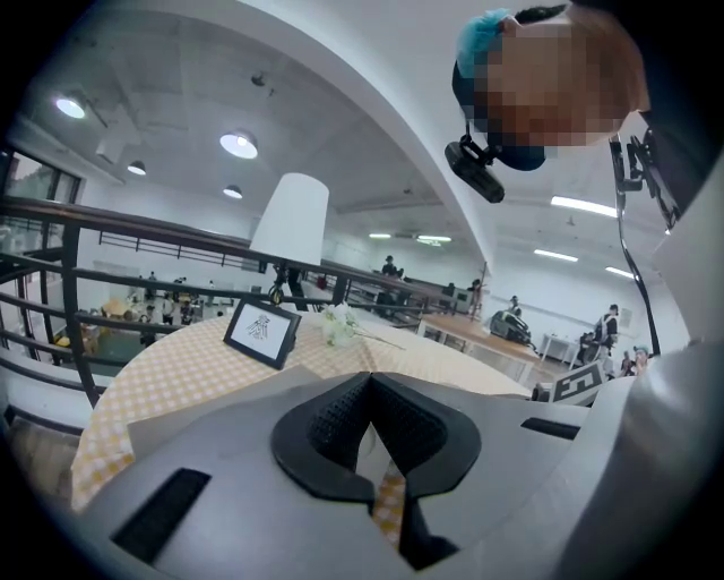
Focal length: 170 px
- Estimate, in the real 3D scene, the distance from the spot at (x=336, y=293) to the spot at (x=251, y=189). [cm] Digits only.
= 471
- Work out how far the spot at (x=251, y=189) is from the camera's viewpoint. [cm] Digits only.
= 365
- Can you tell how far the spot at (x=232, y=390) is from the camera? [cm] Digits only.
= 19
